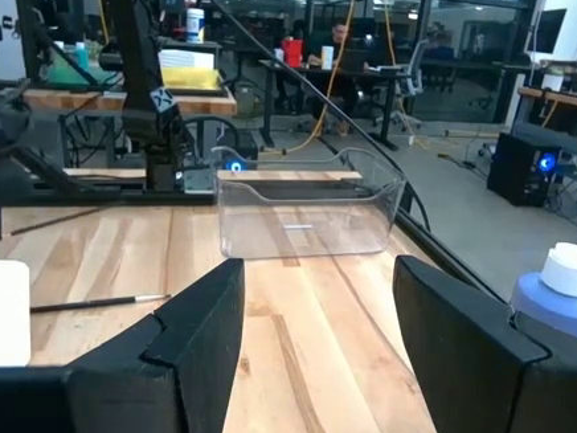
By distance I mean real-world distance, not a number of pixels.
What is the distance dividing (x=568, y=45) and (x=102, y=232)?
4452 mm

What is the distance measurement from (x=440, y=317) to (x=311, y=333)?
37.1cm

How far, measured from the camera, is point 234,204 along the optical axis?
1.753 feet

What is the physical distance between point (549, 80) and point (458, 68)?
145.6 cm

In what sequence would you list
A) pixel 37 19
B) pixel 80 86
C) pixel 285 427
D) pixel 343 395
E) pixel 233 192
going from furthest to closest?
pixel 37 19, pixel 80 86, pixel 233 192, pixel 343 395, pixel 285 427

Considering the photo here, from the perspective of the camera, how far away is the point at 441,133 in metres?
4.676

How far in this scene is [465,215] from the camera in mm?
3010

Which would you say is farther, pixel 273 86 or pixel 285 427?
pixel 273 86

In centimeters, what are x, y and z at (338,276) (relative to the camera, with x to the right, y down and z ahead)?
(6.2, 7.5, 54.2)

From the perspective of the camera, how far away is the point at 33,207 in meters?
0.664

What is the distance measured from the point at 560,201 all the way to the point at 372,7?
2392mm

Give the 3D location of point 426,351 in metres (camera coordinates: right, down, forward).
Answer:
(0.028, 0.028, 0.088)

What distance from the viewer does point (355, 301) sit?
49.5 cm

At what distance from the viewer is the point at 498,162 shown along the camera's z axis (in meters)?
3.465

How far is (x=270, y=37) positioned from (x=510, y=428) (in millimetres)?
4300

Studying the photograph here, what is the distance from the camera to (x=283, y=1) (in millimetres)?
3903

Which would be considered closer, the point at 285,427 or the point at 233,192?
the point at 285,427

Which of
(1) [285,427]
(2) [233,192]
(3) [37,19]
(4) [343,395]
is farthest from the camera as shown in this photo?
(3) [37,19]

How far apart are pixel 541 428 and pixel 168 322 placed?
0.184ft

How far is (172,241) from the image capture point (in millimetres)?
596

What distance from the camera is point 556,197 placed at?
331.4 centimetres

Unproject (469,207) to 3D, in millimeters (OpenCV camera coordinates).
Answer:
(1330, -69, 3153)

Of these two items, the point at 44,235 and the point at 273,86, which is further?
the point at 273,86
